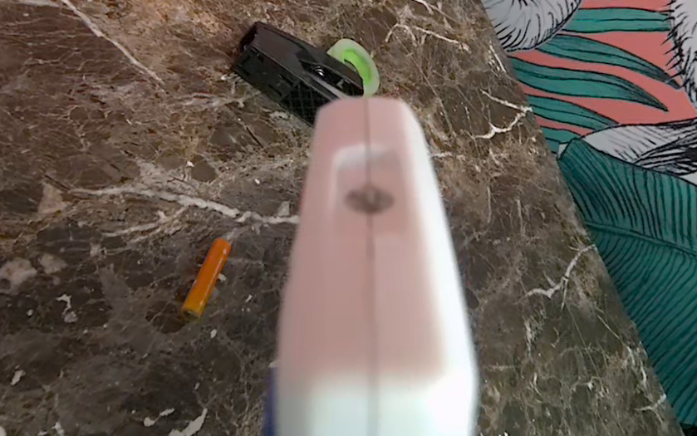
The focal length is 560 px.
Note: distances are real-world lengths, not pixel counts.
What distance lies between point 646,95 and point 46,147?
0.674 metres

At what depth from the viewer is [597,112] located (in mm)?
726

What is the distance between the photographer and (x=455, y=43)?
2.071 feet

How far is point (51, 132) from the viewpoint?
0.284 meters

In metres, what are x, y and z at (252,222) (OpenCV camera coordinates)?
(-0.059, 0.000, 0.349)

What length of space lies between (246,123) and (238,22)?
0.266 ft

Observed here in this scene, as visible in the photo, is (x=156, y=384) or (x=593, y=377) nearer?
(x=156, y=384)

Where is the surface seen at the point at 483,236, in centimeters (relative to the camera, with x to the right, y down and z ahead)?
(12.4, 1.2, 51.8)

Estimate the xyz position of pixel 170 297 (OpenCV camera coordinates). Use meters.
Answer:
(-0.091, 0.036, 0.299)

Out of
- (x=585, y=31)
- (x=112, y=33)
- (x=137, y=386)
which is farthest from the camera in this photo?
(x=585, y=31)

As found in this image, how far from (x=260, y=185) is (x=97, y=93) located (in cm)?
10.8

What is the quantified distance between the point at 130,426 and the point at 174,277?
0.068 m

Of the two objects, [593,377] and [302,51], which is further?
[593,377]

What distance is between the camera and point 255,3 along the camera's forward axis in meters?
0.420

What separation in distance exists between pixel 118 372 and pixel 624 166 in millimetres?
655

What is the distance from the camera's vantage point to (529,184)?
62.2cm

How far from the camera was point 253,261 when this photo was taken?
341 mm

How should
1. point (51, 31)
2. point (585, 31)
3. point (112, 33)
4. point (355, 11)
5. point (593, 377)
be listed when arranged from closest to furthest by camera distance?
1. point (51, 31)
2. point (112, 33)
3. point (355, 11)
4. point (593, 377)
5. point (585, 31)

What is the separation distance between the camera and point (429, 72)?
56.3 cm

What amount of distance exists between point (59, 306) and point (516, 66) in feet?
2.286

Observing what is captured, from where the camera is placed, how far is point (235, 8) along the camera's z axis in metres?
0.403

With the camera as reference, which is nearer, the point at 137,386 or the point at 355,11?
the point at 137,386

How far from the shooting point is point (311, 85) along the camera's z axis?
0.383 meters
